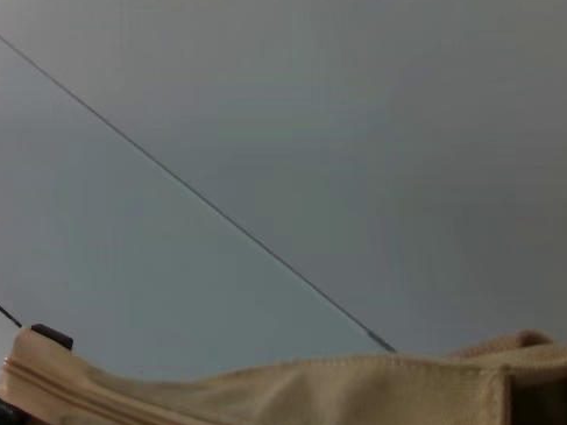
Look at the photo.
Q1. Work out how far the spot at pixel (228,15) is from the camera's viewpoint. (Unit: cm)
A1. It's about 53.9 cm away.

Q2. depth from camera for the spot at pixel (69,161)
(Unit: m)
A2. The camera is 0.733 m from the spot at pixel (69,161).

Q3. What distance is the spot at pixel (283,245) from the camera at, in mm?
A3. 629 mm or so.

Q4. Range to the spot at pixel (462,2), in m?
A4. Estimated at 0.440 m.

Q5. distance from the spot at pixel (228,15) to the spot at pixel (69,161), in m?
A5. Estimated: 0.281 m.

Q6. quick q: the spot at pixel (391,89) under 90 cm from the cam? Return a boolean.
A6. True

